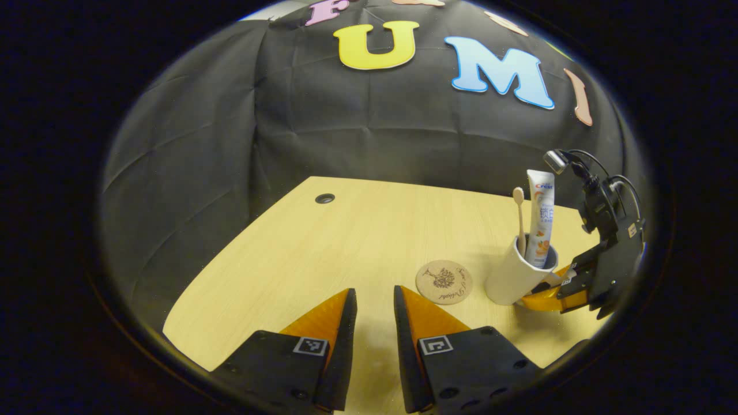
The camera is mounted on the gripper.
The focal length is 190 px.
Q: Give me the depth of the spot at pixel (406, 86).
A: Maybe 19.0 inches.
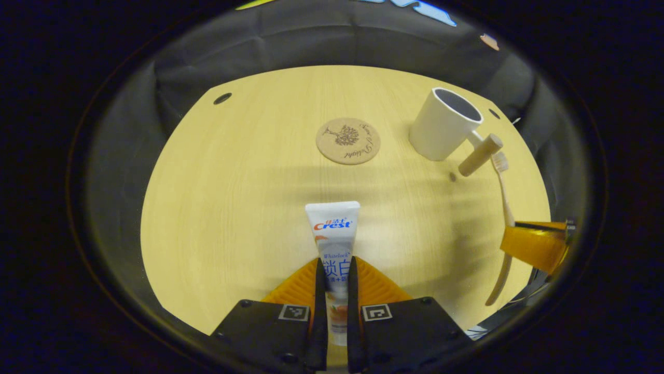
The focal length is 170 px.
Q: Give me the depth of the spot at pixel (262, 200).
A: Maybe 7.3 inches.
